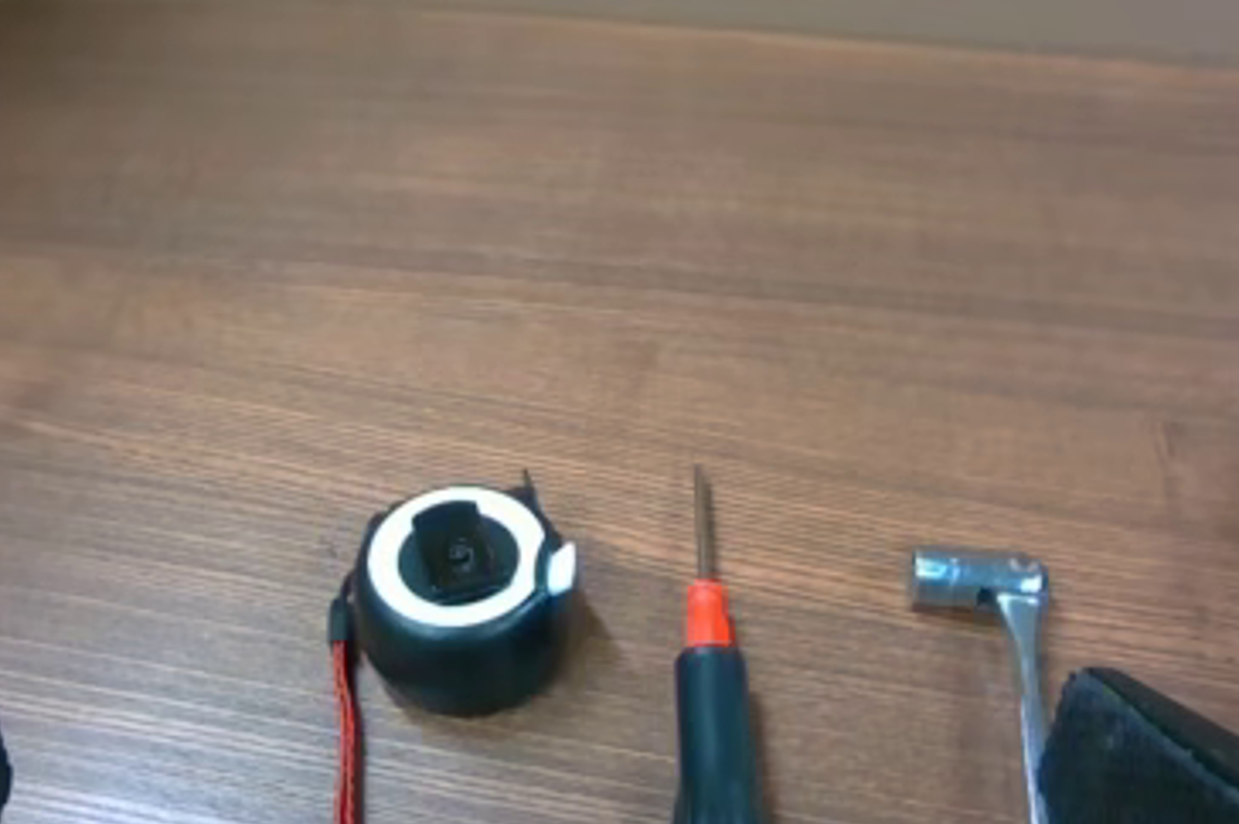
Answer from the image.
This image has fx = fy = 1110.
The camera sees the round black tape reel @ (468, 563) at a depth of 27.2 centimetres.
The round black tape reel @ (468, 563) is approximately 5.3 centimetres in width.
